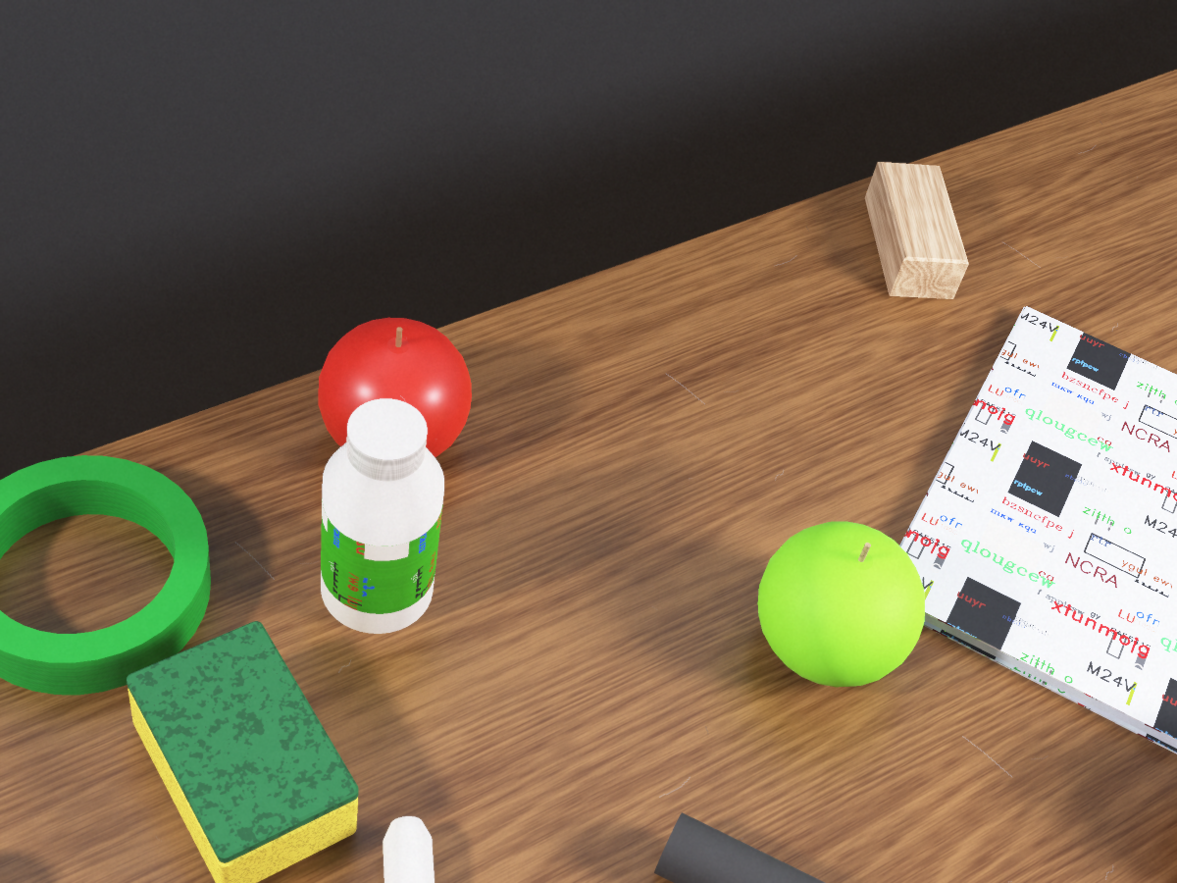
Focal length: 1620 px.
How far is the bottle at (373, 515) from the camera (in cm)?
63.2
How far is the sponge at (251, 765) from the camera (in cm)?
61.0
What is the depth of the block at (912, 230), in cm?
84.0
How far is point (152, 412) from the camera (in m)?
1.15
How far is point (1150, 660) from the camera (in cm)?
71.2
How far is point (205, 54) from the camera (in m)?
0.95
